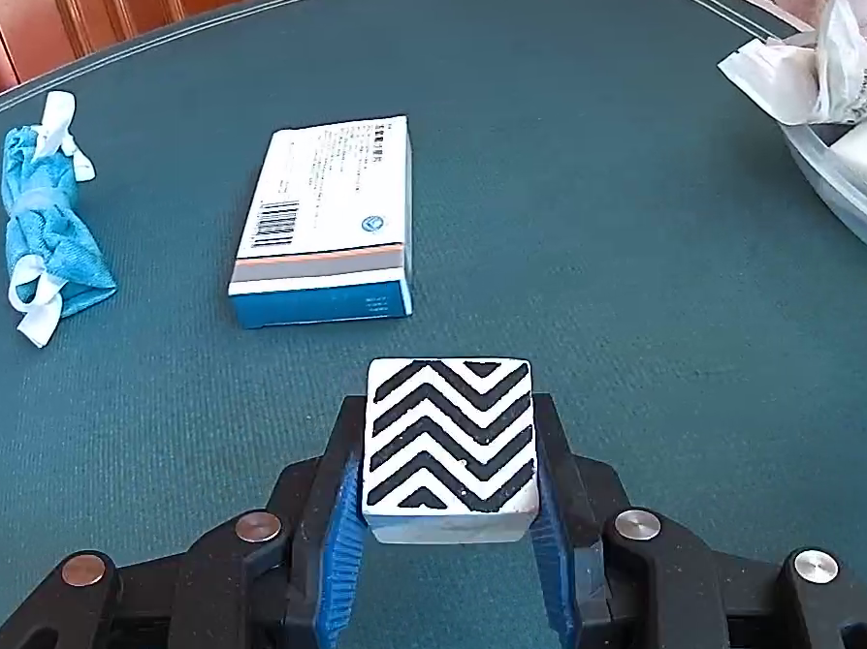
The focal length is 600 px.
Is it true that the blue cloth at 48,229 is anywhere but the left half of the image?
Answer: No
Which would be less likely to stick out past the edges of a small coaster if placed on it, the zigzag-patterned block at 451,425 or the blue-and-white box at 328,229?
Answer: The zigzag-patterned block
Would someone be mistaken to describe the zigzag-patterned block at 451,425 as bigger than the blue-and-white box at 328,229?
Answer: Yes
